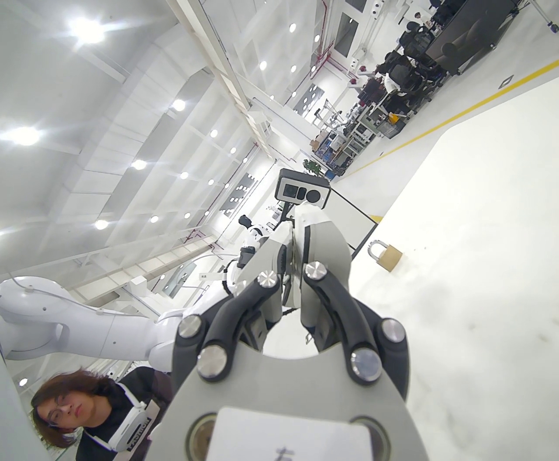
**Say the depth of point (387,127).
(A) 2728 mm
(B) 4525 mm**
B

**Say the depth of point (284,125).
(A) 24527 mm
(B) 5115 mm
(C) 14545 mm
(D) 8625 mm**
B

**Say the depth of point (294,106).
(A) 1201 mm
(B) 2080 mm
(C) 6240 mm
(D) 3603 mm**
C

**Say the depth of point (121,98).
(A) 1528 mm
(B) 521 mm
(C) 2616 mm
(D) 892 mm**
C

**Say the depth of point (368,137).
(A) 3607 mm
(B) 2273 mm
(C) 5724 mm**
C

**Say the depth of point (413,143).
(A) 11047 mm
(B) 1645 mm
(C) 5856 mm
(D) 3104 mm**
D

